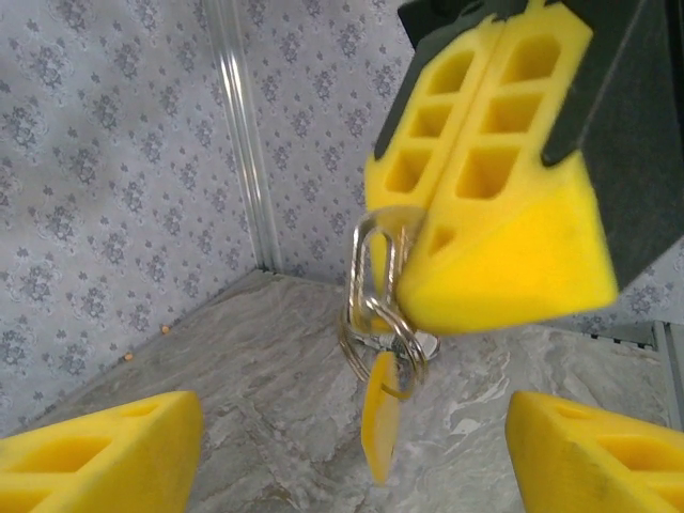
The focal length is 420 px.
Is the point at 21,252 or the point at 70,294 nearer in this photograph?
the point at 21,252

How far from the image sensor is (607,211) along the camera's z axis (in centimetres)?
7.1

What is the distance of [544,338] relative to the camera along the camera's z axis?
2.005ft

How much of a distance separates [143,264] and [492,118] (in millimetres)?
720

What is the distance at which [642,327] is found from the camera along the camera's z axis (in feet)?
2.073

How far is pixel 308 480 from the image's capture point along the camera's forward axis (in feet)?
1.443

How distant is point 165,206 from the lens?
0.721 m

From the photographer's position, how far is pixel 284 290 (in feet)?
2.661

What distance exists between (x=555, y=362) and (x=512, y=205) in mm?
579

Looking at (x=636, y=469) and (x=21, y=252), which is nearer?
(x=636, y=469)

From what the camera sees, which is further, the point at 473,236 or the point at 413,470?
the point at 413,470

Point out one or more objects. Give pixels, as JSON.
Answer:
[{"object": "keyring", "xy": [376, 310]}, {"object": "yellow-headed key", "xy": [379, 422]}]

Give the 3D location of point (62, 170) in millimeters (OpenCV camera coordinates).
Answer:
(-391, -119, 570)

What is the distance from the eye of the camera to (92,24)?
0.577 metres

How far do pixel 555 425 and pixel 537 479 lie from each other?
1.4cm

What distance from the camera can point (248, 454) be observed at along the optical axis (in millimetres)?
476

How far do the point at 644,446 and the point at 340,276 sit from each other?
0.831 metres

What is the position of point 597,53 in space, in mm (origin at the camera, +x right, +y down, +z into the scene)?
(40, -32, 66)
